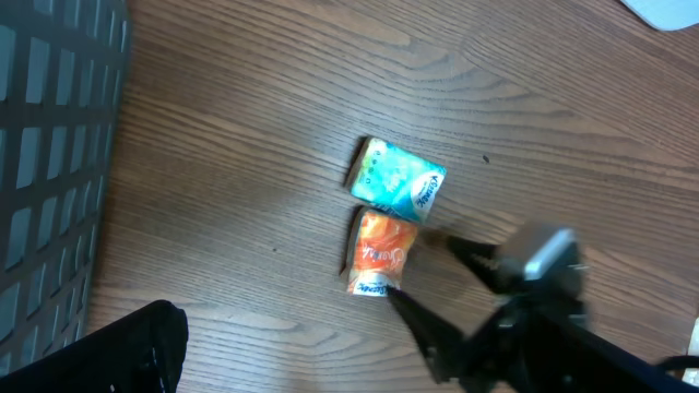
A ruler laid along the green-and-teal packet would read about 7.6 cm.
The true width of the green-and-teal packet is 5.3 cm.
